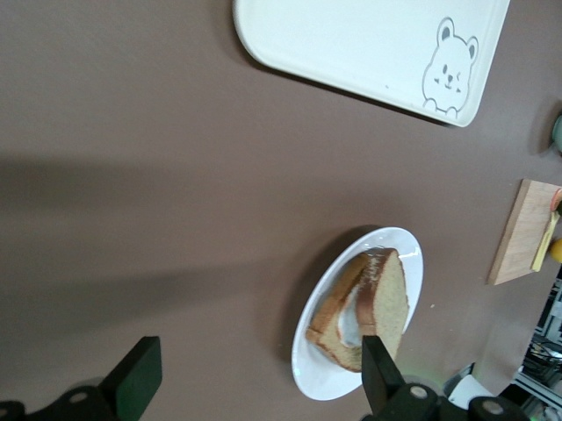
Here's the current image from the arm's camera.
Should the robot shift its gripper right or left to make more space between the gripper and the white plate located at (x=322, y=381)? -> Left
which direction should the gripper slide sideways so it gets closer to the white filling? -> Right
